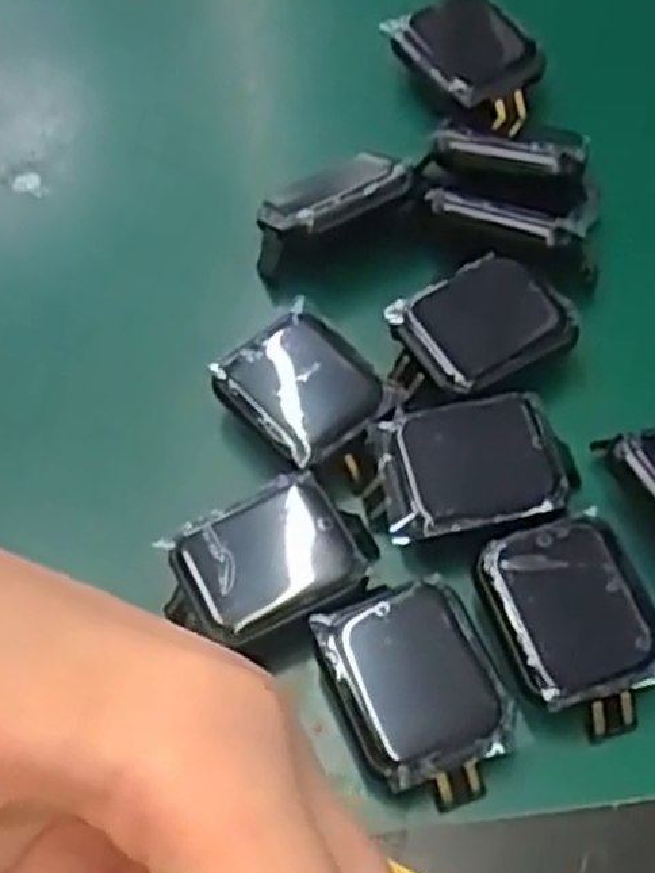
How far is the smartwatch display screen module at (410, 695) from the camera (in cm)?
24.8
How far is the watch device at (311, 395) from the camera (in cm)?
28.5
